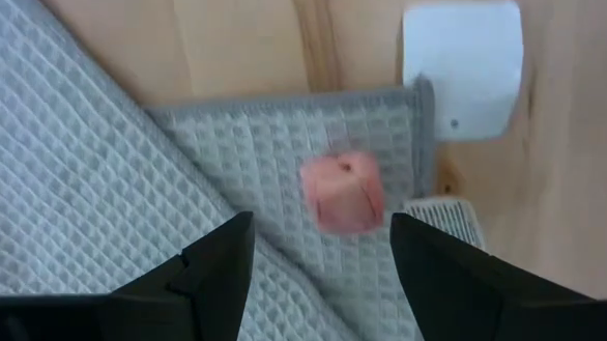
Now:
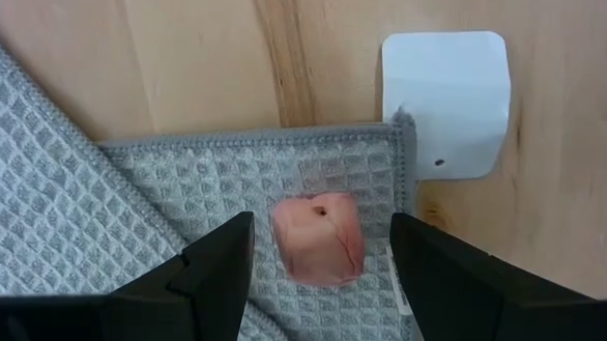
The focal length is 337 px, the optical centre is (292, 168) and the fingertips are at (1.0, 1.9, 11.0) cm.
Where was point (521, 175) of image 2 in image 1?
[532, 136]
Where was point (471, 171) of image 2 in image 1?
[484, 132]
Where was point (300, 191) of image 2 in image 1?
[327, 150]
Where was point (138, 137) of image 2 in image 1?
[180, 102]
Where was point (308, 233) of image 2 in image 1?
[335, 186]
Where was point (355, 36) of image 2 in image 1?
[379, 6]
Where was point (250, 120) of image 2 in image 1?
[280, 85]
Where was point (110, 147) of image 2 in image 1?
[154, 111]
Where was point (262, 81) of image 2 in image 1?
[292, 49]
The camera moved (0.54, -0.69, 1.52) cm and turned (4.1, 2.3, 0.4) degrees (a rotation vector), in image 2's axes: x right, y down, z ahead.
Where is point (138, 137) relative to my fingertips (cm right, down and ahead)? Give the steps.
Match in image 1: (180, 102)
Lens distortion: small
Corrected for the turn = (180, 102) rotated by (-4.1, -2.3, -0.4) degrees = (166, 127)
Disparity in x = 166 - 138 = 28 px
Pixels from centre = 166 - 292 = -126 px
Depth = (focal length * move right - pixels from centre * move ahead) / disparity = (337 * 0.54 - (-126) * 1.52) / 28 = (181.98 - (-191.52)) / 28 = 373.5 / 28 = 13.3 cm
Right of the camera = (x - centre x) * depth / focal length = (138 - 292) * 13.3 / 337 = -6.1 cm
Down from the camera = (y - centre y) * depth / focal length = (137 - 168) * 13.3 / 337 = -1.2 cm
From the fingertips = (right, down, depth) - fingertips = (-6.1, -1.2, 13.3) - (1.0, 1.9, 11.0) = (-7.1, -3.1, 2.3) cm
Would the fingertips close on that exact spot? no
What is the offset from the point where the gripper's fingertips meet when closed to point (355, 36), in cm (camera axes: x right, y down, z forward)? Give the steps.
Match in image 1: (379, 6)
Lens distortion: small
Corrected for the turn = (379, 6) rotated by (-4.1, -2.3, -0.4) degrees = (361, 36)
Disparity in x = 361 - 355 = 6 px, too small to triangulate
Depth by eye ≈ 12.2 cm
Right of the camera = (x - centre x) * depth / focal length = (355 - 292) * 12.2 / 337 = 2.3 cm
Down from the camera = (y - centre y) * depth / focal length = (36 - 168) * 12.2 / 337 = -4.8 cm
From the fingertips = (right, down, depth) - fingertips = (2.3, -4.8, 12.2) - (1.0, 1.9, 11.0) = (1.3, -6.7, 1.2) cm
Would the fingertips close on that exact spot? no
